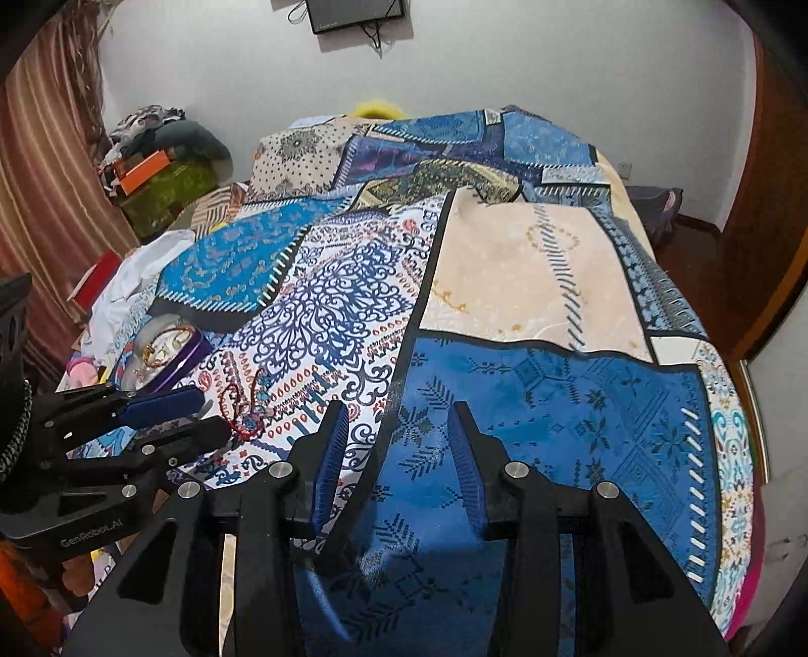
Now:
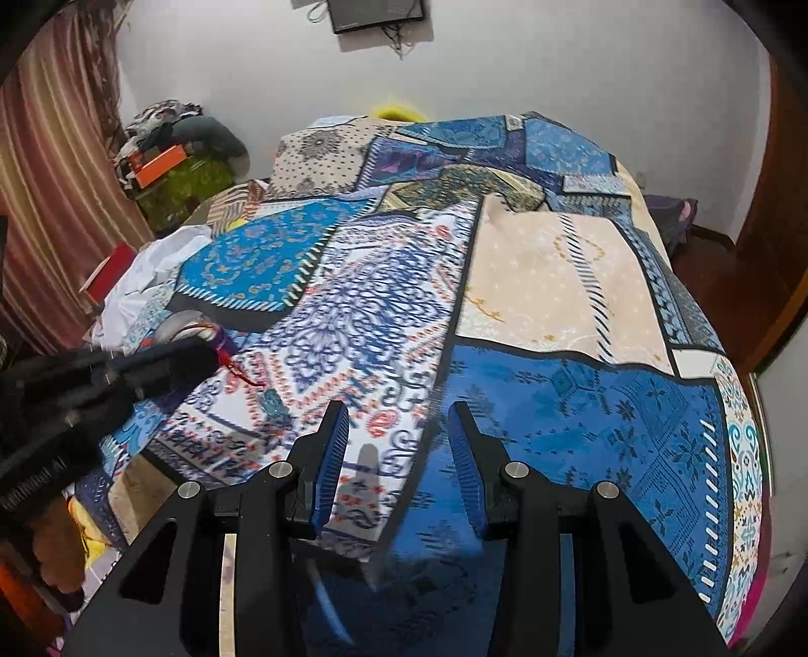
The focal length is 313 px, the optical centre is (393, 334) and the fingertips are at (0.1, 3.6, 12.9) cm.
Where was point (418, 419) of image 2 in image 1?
[377, 412]
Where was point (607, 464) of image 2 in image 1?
[576, 456]
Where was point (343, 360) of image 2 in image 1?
[307, 356]
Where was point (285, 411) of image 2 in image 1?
[252, 408]
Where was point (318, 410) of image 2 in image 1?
[283, 406]
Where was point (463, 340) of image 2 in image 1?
[425, 332]
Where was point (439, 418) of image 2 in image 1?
[399, 411]
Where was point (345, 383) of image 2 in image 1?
[309, 379]
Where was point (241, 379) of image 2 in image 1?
[212, 379]
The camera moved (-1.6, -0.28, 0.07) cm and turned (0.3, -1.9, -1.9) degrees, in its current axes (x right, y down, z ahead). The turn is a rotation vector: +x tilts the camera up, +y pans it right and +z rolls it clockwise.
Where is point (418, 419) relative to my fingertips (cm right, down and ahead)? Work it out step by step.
Match in image 1: (377, 412)
Lens distortion: small
With the camera's turn undone = (377, 412) rotated by (-0.3, 1.9, 1.9) degrees = (385, 413)
Disparity in x = 385 − 418 = -33 px
Pixels from centre = 385 − 393 = -8 px
Depth = (focal length × move right − pixels from centre × move ahead) ÷ disparity = (313 × (-1.6) − (-8) × 0.07) ÷ (-33) = (-500.8 − (-0.56)) ÷ (-33) = -500.24 ÷ (-33) = 15.2 cm
Right of the camera ≈ 1.3 cm
Down from the camera ≈ 4.3 cm
From the fingertips = (right, down, depth) − fingertips = (1.3, 4.3, 15.2) − (0.1, 3.6, 12.9) = (1.2, 0.7, 2.3) cm
Between the fingers? no
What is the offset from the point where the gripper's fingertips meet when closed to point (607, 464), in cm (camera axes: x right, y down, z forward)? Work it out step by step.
Match in image 1: (576, 456)
Lens distortion: too large to triangulate
Depth ≈ 11.0 cm
Right of the camera ≈ 9.9 cm
Down from the camera ≈ 6.0 cm
From the fingertips = (right, down, depth) − fingertips = (9.9, 6.0, 11.0) − (0.1, 3.6, 12.9) = (9.8, 2.4, -1.9) cm
Between the fingers? no
